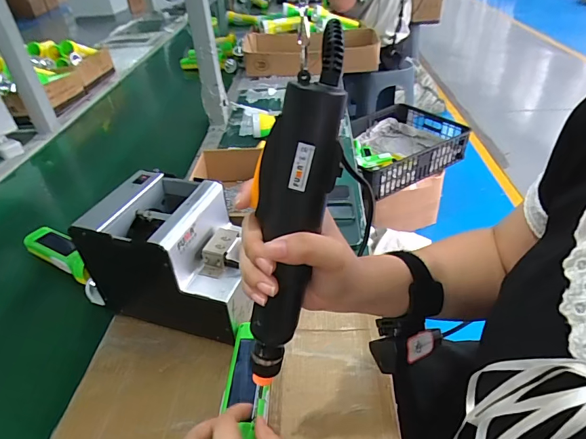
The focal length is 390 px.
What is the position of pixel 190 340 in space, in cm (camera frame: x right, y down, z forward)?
(-12.2, 14.3, 46.1)

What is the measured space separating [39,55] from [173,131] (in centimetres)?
42.7

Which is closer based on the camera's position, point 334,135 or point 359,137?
point 334,135

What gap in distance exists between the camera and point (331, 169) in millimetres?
255

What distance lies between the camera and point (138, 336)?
0.473 metres

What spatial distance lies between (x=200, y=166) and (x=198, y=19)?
12.84 inches

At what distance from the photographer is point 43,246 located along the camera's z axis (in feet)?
1.891

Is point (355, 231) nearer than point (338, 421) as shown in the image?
No

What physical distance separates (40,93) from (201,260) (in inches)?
30.19

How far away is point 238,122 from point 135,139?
0.590 m

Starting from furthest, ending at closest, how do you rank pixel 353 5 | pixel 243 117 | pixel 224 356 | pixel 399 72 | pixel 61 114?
pixel 399 72 > pixel 353 5 > pixel 61 114 > pixel 243 117 > pixel 224 356

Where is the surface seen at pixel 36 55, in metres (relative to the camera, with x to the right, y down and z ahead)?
(-0.750, -0.481, 1.142)

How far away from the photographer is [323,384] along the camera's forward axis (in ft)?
1.361

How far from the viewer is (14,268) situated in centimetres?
82.4

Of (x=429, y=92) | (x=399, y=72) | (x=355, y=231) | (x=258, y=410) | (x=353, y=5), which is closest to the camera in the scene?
(x=258, y=410)

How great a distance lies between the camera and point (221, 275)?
1.446 feet

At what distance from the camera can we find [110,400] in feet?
1.348

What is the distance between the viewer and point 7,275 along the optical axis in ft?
2.708

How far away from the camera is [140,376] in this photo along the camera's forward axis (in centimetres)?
43.3

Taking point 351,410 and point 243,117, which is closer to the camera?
point 351,410

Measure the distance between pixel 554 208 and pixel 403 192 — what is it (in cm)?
126.2

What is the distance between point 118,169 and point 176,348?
100.8 cm

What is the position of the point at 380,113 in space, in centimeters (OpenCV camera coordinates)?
(39.2, -47.4, 174.3)
